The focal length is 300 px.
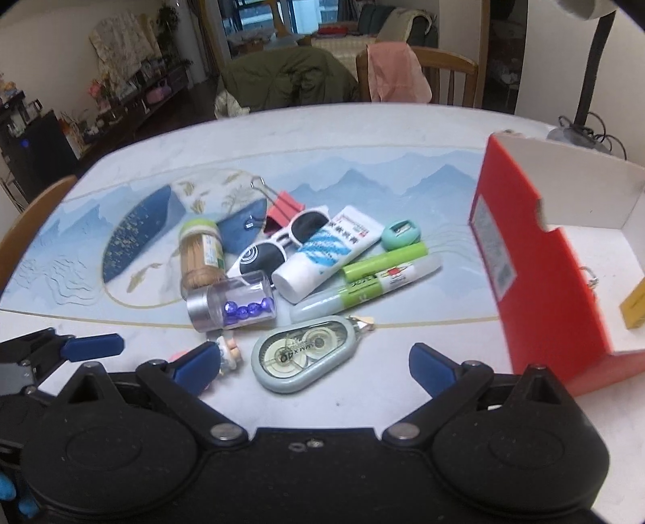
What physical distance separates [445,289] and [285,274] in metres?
0.143

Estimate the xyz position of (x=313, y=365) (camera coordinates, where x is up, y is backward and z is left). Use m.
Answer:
(-0.066, -0.215, 0.002)

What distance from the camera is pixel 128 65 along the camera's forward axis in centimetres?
240.7

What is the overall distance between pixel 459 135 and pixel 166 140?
59.2 centimetres

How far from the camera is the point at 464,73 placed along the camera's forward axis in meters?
0.862

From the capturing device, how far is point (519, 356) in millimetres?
191

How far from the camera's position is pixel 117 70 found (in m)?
2.254

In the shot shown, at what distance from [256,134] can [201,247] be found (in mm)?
316

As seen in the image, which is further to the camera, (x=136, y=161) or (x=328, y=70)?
(x=328, y=70)

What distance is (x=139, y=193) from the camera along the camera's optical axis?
0.434m

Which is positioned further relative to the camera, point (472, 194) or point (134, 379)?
point (472, 194)

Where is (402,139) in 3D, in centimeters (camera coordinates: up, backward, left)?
(21.2, -42.4, -13.3)

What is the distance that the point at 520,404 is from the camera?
5.8 cm

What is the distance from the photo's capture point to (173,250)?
0.332 meters

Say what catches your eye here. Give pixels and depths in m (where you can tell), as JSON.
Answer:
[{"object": "red binder clip", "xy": [284, 206], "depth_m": 0.317}, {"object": "clear bead vial", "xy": [232, 306]}, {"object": "white tube", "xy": [327, 252], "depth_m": 0.263}, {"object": "yellow block", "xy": [635, 308]}, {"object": "grey correction tape", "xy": [306, 353], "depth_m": 0.224}, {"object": "teal sharpener", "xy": [401, 235], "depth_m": 0.276}]

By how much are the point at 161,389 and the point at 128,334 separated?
9.91 inches

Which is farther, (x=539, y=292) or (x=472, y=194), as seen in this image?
(x=472, y=194)

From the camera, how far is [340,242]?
10.82 inches
